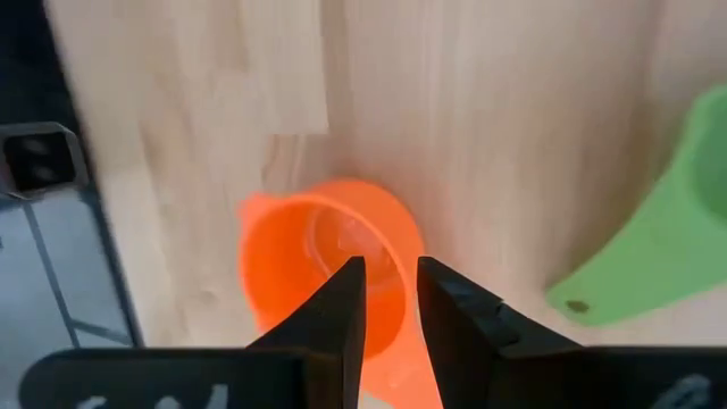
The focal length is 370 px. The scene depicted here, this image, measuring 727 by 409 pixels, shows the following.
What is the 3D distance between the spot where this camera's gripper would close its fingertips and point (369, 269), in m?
0.095

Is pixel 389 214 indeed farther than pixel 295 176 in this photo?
No

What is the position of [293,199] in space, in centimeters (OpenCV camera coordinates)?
(-2.8, -0.3, 15.7)

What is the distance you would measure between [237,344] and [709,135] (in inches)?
11.43

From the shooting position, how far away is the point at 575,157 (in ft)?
0.526

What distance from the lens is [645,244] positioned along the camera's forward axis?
0.141 m

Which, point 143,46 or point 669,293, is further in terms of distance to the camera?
point 143,46

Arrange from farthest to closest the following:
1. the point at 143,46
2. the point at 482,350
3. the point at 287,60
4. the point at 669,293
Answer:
the point at 143,46
the point at 287,60
the point at 669,293
the point at 482,350

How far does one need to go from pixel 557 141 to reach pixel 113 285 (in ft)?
1.142

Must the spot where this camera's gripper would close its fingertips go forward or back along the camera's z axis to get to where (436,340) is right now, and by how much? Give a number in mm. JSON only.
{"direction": "back", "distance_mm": 20}

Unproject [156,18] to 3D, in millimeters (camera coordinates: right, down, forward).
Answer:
(-121, -111, 217)

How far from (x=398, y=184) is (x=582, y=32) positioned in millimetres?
102

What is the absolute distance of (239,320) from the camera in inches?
10.62

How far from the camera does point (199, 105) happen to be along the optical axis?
224 millimetres

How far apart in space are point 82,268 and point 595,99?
1.297 ft

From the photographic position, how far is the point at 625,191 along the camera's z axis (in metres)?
0.157

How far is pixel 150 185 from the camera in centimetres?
26.1

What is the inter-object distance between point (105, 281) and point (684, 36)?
404mm

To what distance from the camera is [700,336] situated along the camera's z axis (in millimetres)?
164

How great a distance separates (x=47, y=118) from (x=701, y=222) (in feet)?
1.161

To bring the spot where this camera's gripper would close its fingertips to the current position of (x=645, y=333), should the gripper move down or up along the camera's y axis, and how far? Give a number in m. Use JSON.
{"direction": "down", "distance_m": 0.041}

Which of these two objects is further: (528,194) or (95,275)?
(95,275)

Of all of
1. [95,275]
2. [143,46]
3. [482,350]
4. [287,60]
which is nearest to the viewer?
[482,350]

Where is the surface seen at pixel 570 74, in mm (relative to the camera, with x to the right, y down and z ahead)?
(87, -54, 152)

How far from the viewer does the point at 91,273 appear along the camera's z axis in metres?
0.320

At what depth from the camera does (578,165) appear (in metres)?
0.161

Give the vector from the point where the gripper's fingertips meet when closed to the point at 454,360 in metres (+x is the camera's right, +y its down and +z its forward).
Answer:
(0.009, 0.014, -0.031)
